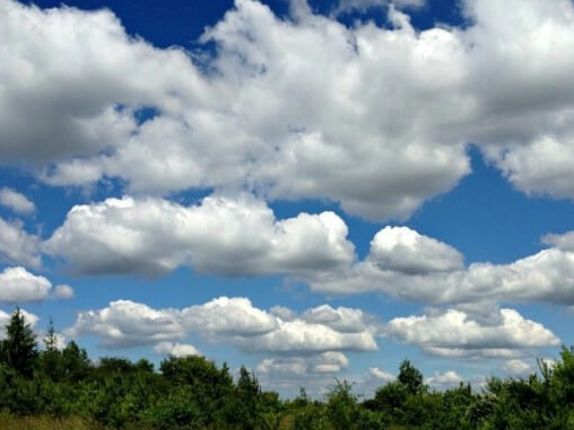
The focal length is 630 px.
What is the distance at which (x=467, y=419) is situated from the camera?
12572mm

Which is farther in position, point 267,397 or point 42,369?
point 42,369

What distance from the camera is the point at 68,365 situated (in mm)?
59789

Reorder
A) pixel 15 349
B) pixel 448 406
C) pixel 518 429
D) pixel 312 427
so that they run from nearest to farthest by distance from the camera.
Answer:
pixel 518 429 → pixel 312 427 → pixel 448 406 → pixel 15 349

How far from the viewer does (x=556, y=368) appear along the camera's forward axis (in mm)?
11098

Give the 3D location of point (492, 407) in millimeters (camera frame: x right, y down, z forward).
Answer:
(3829, 3605, 11738)

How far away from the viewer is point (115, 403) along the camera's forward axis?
21.1m

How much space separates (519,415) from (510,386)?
77cm

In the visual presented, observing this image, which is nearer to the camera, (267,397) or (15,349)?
(267,397)

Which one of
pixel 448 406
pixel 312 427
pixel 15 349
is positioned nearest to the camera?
pixel 312 427

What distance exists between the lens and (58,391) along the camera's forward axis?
88.6 feet

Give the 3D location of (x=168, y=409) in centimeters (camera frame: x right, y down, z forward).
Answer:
(-361, 595, 1950)

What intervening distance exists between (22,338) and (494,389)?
50.4 metres

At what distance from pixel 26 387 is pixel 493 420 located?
21.7 m

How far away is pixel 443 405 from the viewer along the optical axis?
97.3 ft

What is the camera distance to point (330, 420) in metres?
23.1

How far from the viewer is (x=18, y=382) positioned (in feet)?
92.1

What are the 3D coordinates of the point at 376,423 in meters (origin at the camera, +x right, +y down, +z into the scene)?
(3.37, 7.82, 23.64)

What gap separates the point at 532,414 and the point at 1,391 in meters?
23.0

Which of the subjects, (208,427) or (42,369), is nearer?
(208,427)

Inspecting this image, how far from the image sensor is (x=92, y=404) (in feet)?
68.5

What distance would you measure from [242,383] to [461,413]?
14341 mm

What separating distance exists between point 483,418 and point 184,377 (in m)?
55.2
